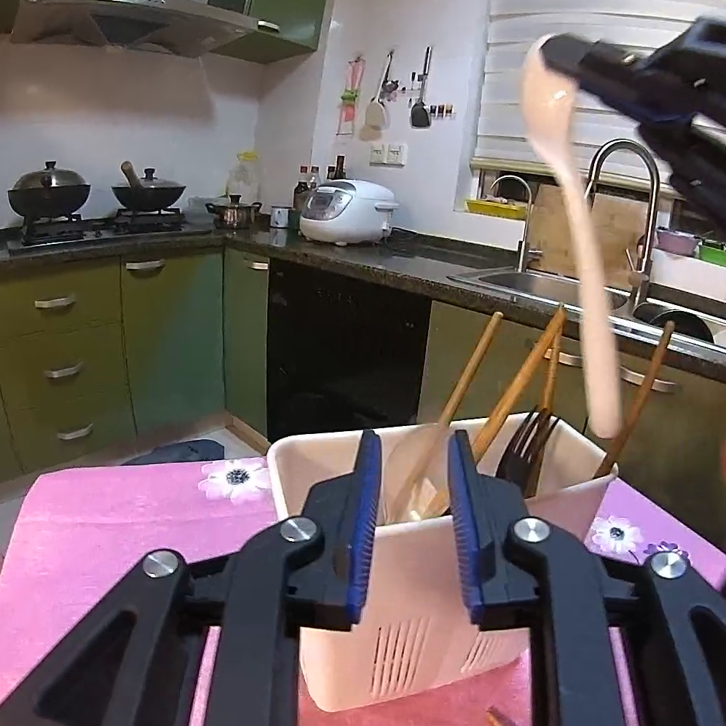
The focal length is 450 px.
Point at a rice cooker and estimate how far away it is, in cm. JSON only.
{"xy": [341, 210], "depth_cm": 134.3}
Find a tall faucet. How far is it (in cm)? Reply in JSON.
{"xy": [641, 269], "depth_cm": 108.1}
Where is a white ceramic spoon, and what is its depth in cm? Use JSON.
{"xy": [547, 95], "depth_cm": 15.1}
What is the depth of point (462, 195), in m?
1.579
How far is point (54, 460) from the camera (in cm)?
109.5
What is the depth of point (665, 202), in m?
1.235
